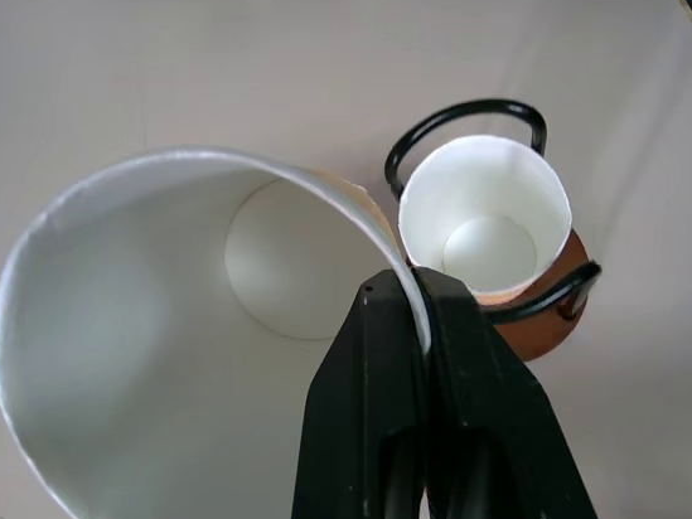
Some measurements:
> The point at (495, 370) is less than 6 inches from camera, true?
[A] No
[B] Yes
[B]
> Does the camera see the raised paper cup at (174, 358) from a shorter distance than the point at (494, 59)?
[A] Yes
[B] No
[A]
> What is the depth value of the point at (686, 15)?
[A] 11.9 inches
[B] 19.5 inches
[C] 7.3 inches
[A]
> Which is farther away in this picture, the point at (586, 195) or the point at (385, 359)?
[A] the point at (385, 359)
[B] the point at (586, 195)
[B]
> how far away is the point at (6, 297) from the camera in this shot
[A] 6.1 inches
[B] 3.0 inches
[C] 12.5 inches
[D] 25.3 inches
[B]
